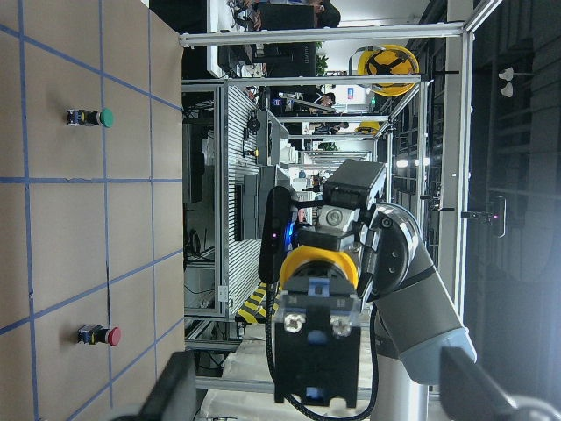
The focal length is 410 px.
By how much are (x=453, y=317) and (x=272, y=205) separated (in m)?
0.23

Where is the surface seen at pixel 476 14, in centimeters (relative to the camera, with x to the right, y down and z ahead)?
(51.5, -52.5, 108.4)

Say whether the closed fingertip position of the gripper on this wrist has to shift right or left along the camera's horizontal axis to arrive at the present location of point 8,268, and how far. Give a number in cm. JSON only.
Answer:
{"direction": "left", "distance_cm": 46.2}

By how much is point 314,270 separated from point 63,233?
0.69 m

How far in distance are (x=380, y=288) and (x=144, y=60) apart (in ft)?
3.36

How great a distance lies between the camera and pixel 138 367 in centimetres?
110.7

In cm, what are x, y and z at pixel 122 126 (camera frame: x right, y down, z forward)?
(-39.9, -20.4, 99.7)

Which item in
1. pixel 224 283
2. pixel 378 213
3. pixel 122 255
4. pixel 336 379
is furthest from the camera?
pixel 224 283

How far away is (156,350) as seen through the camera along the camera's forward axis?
3.997ft

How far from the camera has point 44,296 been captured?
743 millimetres

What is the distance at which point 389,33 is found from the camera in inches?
46.11

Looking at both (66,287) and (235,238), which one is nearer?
(66,287)

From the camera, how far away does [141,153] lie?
109.8 cm

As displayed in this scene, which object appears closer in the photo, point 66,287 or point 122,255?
point 66,287

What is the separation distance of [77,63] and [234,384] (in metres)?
1.20

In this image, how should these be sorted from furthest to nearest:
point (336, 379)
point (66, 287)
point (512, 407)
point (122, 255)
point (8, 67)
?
point (122, 255), point (66, 287), point (8, 67), point (336, 379), point (512, 407)

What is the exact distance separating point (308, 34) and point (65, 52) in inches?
27.25

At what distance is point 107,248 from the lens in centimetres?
94.8

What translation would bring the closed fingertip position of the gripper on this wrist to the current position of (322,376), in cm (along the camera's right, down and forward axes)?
(1.1, 4.5, 9.1)

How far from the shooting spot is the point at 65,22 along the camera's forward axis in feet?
2.55

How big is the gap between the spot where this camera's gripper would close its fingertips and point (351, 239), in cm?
11.5

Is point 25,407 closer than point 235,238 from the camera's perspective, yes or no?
Yes

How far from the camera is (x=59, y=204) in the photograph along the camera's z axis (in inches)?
30.62

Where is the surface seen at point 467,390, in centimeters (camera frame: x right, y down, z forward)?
(5.6, 5.5, 12.4)

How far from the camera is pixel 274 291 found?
37.2cm

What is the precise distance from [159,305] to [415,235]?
1.00 m

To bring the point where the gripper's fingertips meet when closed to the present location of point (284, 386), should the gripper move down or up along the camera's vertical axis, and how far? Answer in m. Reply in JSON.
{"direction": "down", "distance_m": 0.056}
